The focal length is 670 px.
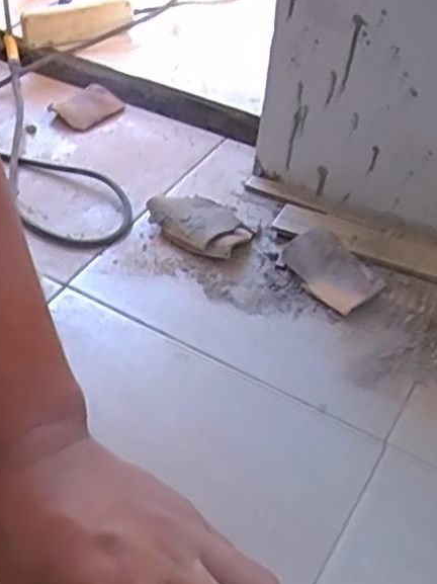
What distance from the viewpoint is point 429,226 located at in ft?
2.156

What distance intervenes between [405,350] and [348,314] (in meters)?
0.055

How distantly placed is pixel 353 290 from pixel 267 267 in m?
0.078

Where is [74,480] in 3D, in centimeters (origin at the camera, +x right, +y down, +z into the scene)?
(-6.2, 8.1, 27.9)

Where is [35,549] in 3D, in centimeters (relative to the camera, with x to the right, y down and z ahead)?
(-7.4, 10.5, 25.9)

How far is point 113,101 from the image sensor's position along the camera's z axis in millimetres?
802

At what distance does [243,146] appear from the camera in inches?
30.46

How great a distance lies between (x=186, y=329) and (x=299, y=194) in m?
0.214

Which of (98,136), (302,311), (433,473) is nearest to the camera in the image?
(433,473)

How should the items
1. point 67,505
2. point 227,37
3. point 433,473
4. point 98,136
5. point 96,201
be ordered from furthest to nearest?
point 227,37, point 98,136, point 96,201, point 433,473, point 67,505

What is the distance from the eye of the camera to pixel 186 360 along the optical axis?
542mm

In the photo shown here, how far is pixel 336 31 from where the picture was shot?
23.73 inches

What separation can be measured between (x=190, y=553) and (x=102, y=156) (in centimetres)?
54.9

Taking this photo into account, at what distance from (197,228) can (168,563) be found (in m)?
0.403

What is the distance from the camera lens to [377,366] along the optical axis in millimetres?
547

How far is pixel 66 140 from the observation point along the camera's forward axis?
2.502 feet

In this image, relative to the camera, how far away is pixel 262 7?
0.938 m

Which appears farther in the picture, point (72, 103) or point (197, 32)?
point (197, 32)

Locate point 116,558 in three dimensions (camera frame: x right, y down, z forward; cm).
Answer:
(-4.0, 10.4, 25.3)

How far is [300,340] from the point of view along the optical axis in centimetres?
56.6

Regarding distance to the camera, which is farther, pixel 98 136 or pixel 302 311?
pixel 98 136

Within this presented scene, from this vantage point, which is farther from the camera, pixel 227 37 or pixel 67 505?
pixel 227 37

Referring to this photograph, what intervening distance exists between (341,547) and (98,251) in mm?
339
